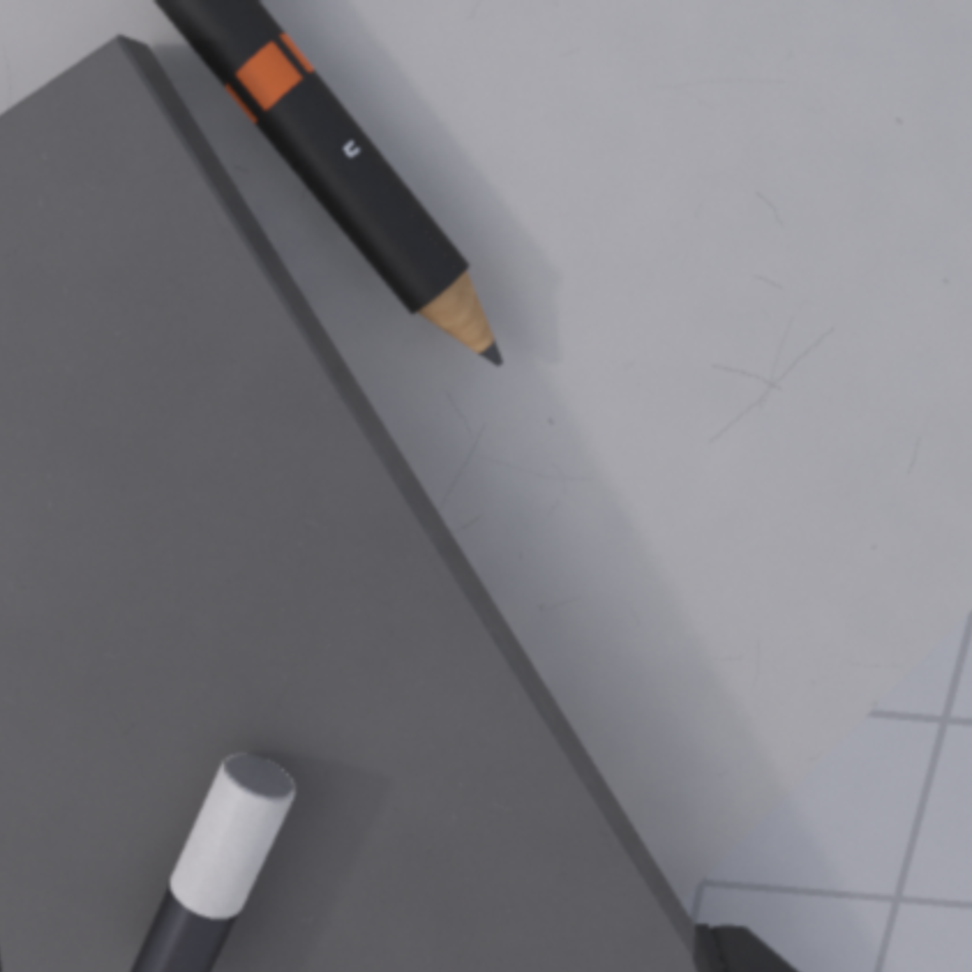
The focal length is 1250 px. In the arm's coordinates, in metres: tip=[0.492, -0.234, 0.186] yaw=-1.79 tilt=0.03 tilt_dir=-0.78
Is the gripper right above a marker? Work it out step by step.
Marker: pixel (335, 162)
Going straight down, the gripper lands at: (362, 648)
Offset right in the image ~ -0.002 m
Offset up in the image ~ 0.084 m
Image right, in the arm's axes = (cos(yaw), sin(yaw)) = (cos(-1.79), sin(-1.79)) = (-0.217, -0.976)
Image up, in the arm's axes = (-sin(yaw), cos(yaw)) = (0.976, -0.217)
Move = offset right * image right + offset up * image up = -0.002 * (-0.217, -0.976) + 0.084 * (0.976, -0.217) = (0.082, -0.016) m
New position = tip + move = (0.492, -0.234) + (0.082, -0.016) = (0.574, -0.250) m
Length of the move = sqrt(0.082**2 + (-0.016)**2) = 0.084 m
Lined up (within 0.02 m)? 0.084 >= 0.02, so no
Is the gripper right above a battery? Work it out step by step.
Battery: pixel (211, 883)
Going straight down, the gripper lands at: (362, 648)
Offset right in the image ~ -0.028 m
Offset up in the image ~ -0.039 m
Image right, in the arm's axes = (cos(yaw), sin(yaw)) = (cos(-1.79), sin(-1.79)) = (-0.217, -0.976)
Image up, in the arm's axes = (-sin(yaw), cos(yaw)) = (0.976, -0.217)
Move = offset right * image right + offset up * image up = -0.028 * (-0.217, -0.976) + (-0.039) * (0.976, -0.217) = (-0.032, 0.036) m
New position = tip + move = (0.492, -0.234) + (-0.032, 0.036) = (0.460, -0.198) m
Length of the move = sqrt((-0.032)**2 + 0.036**2) = 0.048 m
Lined up (within 0.02 m)? 0.048 >= 0.02, so no
